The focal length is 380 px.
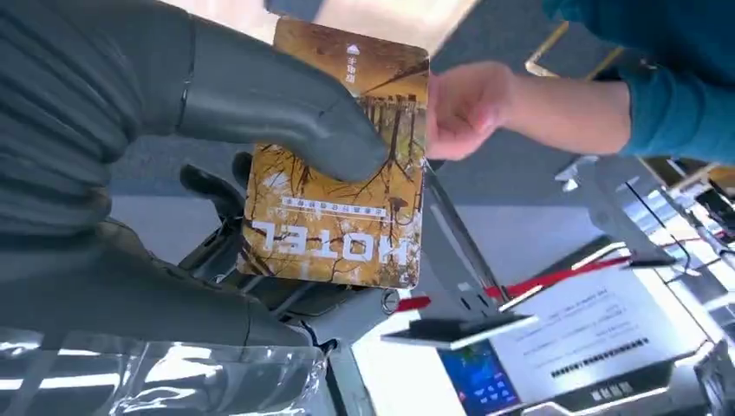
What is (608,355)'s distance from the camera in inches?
203.32

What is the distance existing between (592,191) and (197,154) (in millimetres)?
2762

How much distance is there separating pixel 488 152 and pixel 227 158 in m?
1.564

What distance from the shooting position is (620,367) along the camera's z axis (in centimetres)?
506.8

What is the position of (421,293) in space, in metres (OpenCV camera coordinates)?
(0.189, 0.291, 1.330)

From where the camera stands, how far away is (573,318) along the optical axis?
18.252 feet

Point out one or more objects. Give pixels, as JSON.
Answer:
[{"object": "brown hotel card", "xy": [341, 185]}]

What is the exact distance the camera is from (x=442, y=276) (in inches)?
50.58

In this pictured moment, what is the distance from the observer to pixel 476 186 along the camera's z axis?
272.1 centimetres

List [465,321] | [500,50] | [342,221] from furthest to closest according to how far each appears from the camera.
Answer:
[500,50]
[465,321]
[342,221]

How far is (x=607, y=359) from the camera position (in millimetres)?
5185

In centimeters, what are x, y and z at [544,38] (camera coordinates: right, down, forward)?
(82.0, -80.2, 173.0)

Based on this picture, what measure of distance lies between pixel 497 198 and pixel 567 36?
1.487 meters

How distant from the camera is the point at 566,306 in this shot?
222.40 inches

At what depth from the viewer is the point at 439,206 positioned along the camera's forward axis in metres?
1.805

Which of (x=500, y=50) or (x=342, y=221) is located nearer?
(x=342, y=221)

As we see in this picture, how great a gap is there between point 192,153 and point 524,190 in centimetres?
260.6
